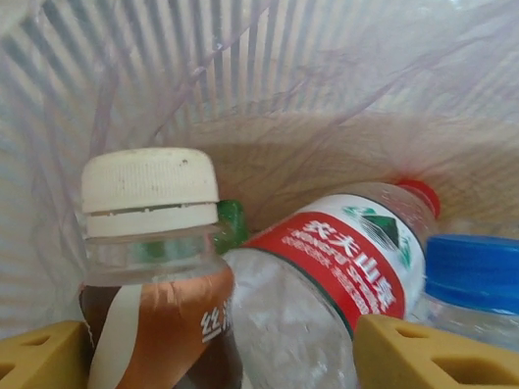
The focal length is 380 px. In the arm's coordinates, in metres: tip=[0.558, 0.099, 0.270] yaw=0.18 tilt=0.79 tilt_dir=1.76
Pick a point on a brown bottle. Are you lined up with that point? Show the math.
Brown bottle: pixel (166, 372)
Going straight down, the gripper lands at: (219, 333)
Gap right in the picture ≈ -0.009 m
Gap up in the picture ≈ -0.007 m
Picture right, in the arm's axes = (cos(yaw), sin(yaw)) = (cos(0.18), sin(0.18)) = (0.984, 0.179)
Picture up, in the arm's axes = (-sin(yaw), cos(yaw)) = (-0.179, 0.984)
Move = gap right · picture right + gap up · picture up = -0.009 · (0.984, 0.179) + (-0.007) · (-0.179, 0.984) = (-0.008, -0.008) m
New position = tip + move = (0.558, 0.099) + (-0.008, -0.008) = (0.550, 0.091) m
Length of the move = √((-0.008)² + (-0.008)²) = 0.011 m
Lined up (within 0.02 m)? 0.011 < 0.02, so yes
